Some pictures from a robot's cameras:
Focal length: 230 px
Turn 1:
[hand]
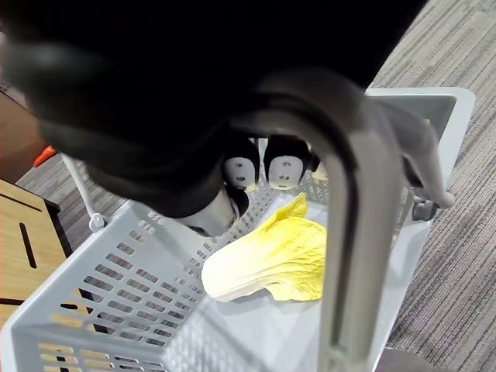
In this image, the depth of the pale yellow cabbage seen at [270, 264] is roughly 11.2 in.
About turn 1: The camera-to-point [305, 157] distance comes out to 3.4 in.
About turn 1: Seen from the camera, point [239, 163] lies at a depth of 3.3 in.
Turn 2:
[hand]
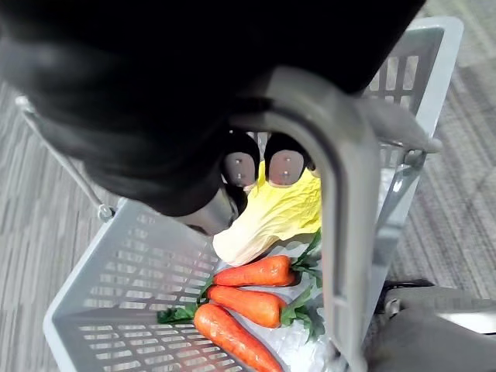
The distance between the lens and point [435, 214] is 19.5 in.
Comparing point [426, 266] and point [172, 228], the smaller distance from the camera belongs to point [172, 228].
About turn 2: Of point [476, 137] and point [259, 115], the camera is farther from point [476, 137].
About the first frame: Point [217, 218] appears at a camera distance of 3.8 in.
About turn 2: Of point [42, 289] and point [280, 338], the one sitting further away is point [42, 289].
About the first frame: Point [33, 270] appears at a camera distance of 26.2 in.
